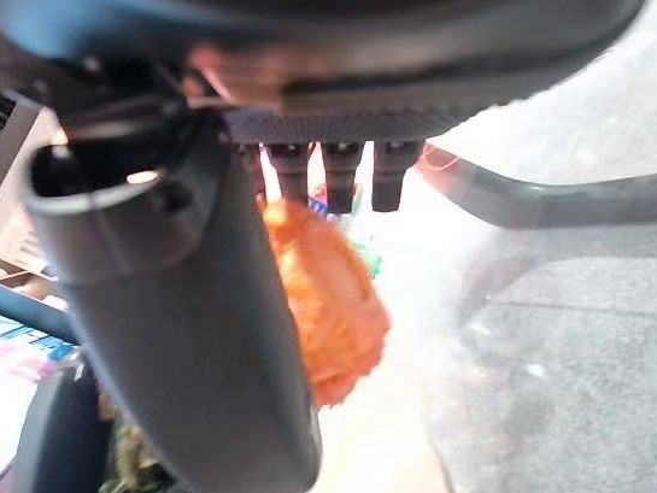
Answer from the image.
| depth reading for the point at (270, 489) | 3 inches |
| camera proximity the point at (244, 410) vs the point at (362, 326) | the point at (244, 410) |
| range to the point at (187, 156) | 2 inches |
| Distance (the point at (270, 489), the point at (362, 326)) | 2 inches |
